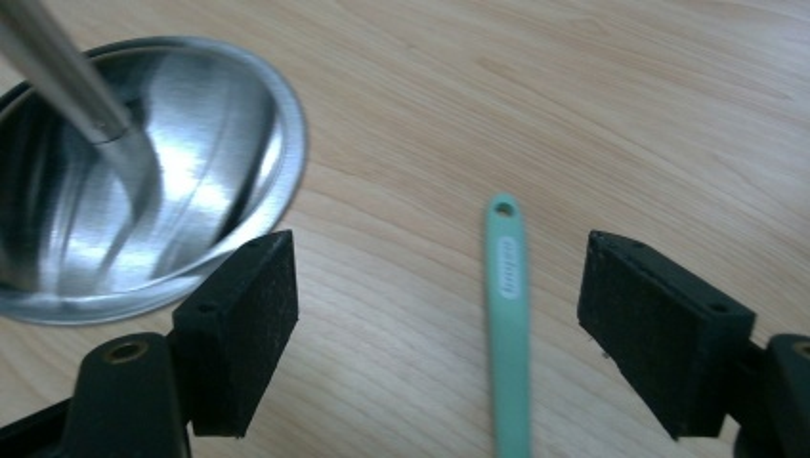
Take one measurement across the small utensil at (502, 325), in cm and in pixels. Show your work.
True size ≈ 1.5 cm
Endpoints: (486, 326), (530, 324)
Apparent size = sqrt((530 - 486)^2 + (326 - 324)^2) = 44 px
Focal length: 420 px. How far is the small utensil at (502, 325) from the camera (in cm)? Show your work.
Distance from the camera = focal length * true size / apparent size = 420 * 1.5 / 44 = 14.3 cm
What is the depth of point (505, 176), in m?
0.178
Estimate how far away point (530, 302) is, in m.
0.152
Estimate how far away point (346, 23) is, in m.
0.223
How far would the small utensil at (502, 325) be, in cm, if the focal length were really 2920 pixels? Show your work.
Distance from the camera = focal length * true size / apparent size = 2920 * 1.5 / 44 = 99.5 cm
